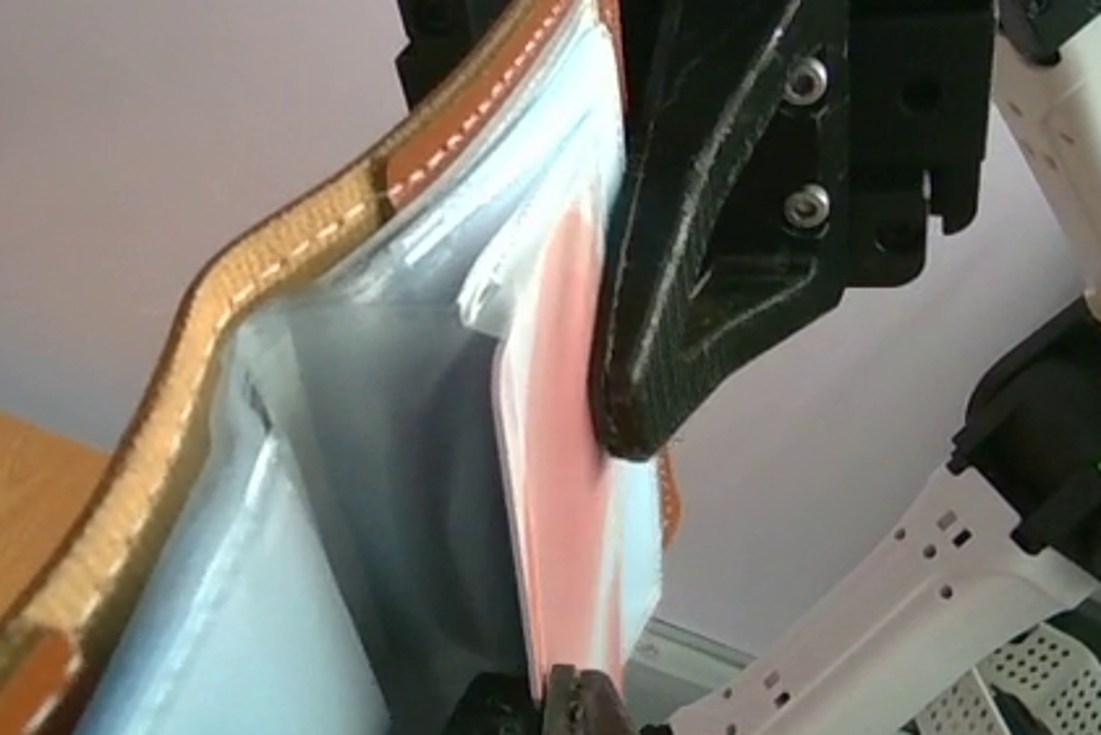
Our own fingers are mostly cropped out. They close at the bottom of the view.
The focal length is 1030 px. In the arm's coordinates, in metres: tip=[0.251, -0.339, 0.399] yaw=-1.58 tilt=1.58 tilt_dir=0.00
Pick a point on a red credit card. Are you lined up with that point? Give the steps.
Red credit card: at (574, 490)
Where the gripper would land if lowered vertically: (537, 726)
Offset right in the image ≈ -0.003 m
Offset up in the image ≈ 0.020 m
Image right, in the arm's axes = (cos(yaw), sin(yaw)) = (cos(-1.58), sin(-1.58)) = (-0.009, -1.000)
Image up, in the arm's axes = (-sin(yaw), cos(yaw)) = (1.000, -0.009)
Move = offset right × image right + offset up × image up = -0.003 × (-0.009, -1.000) + 0.020 × (1.000, -0.009) = (0.020, 0.003) m
Target = tip + move = (0.251, -0.339) + (0.020, 0.003) = (0.271, -0.336) m
Distance to move = √(0.020² + 0.003²) = 0.02022 m
Lined up (within 0.02 m)? 0.02022 ≥ 0.02, so no
